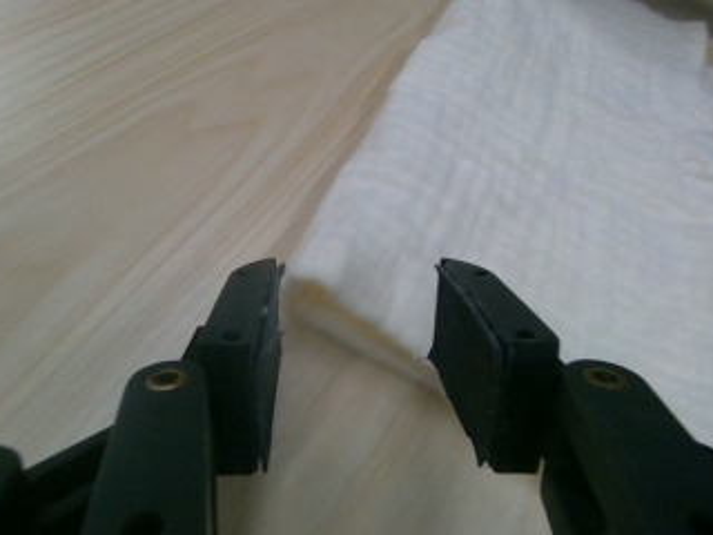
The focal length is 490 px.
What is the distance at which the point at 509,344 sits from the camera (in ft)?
0.240

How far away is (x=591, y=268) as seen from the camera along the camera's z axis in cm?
17.5

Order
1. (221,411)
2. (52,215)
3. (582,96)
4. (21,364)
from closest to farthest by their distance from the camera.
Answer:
1. (221,411)
2. (21,364)
3. (52,215)
4. (582,96)

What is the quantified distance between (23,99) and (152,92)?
0.040m

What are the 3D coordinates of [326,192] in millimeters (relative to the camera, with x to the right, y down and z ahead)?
(-10, -25, 162)

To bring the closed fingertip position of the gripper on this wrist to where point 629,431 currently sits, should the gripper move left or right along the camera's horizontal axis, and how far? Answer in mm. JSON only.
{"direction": "right", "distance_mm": 34}

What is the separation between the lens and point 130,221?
0.134m

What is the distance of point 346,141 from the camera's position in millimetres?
177

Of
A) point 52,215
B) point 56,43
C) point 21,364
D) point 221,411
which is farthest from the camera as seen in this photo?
point 56,43

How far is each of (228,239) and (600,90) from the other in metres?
0.191

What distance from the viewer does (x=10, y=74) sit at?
0.485 feet

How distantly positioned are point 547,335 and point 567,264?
0.348 feet

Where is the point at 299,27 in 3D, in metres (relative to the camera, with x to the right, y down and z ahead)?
(-0.025, -0.103, 0.205)

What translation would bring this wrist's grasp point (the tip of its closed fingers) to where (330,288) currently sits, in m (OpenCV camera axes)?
(-0.006, -0.002, 0.008)

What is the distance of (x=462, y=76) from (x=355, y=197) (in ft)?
0.278

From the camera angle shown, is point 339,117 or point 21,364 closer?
point 21,364

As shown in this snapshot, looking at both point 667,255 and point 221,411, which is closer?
point 221,411

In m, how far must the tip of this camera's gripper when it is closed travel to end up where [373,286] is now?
0.016

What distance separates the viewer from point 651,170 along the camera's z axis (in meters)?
0.215

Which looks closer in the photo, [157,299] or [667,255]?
[157,299]

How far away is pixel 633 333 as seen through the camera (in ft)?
0.551

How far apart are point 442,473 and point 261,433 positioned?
0.070m

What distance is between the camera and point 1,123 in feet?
0.450

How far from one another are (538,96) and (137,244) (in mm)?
171

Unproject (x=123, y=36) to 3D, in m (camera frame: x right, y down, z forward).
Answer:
(-0.087, -0.086, 0.172)

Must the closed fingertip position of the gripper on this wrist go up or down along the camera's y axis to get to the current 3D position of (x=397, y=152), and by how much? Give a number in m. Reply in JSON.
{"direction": "up", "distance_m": 0.045}

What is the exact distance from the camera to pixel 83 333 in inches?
4.52
